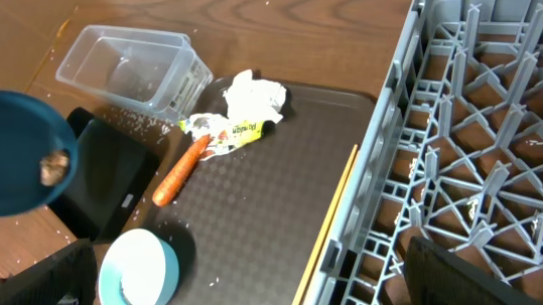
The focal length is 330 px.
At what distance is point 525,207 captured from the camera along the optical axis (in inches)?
12.77

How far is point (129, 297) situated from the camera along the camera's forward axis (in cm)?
46.0

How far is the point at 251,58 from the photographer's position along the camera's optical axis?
555 millimetres

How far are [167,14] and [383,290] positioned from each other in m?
0.674

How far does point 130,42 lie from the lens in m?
0.629

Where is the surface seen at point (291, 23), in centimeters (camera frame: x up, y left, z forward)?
(21.7, -3.3, 54.7)

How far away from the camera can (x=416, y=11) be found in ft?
1.206

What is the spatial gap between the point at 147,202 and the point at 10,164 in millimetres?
225

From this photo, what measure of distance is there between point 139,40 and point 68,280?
2.002 feet

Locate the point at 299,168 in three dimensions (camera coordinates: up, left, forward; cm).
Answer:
(-2.1, -3.7, 44.1)

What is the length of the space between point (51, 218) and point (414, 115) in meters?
0.662

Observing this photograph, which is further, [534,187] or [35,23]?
[35,23]

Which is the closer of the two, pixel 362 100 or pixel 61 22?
pixel 362 100

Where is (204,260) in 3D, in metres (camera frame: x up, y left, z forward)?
(-0.149, 0.094, 0.448)

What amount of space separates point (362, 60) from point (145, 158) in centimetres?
36.7

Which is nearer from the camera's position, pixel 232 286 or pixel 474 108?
pixel 474 108

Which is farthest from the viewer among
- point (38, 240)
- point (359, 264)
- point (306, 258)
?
point (38, 240)

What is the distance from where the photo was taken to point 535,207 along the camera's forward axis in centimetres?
32.1

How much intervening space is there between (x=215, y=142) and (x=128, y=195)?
0.551 feet

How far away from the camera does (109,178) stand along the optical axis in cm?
58.6

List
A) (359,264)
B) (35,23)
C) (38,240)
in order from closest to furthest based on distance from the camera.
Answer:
(359,264)
(38,240)
(35,23)

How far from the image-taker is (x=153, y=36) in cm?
55.0

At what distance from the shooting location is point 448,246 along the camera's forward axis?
13.32 inches
